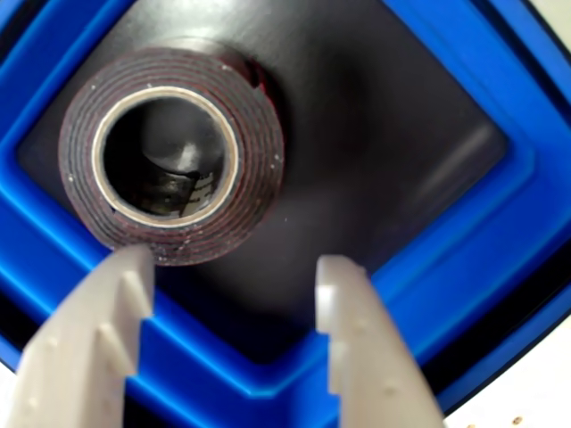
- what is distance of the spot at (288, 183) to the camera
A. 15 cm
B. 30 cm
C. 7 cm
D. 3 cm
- A
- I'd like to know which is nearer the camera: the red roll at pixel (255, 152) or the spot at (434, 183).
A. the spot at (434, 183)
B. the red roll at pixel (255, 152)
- B
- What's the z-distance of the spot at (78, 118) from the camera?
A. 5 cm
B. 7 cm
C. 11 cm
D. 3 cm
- C
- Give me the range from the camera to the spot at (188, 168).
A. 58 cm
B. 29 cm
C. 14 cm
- C
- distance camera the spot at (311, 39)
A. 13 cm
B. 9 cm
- A
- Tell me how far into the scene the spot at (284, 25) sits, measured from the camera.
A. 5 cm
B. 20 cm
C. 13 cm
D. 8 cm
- C
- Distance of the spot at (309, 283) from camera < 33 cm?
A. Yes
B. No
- A
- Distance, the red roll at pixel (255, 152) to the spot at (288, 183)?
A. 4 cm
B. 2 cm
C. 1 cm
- A
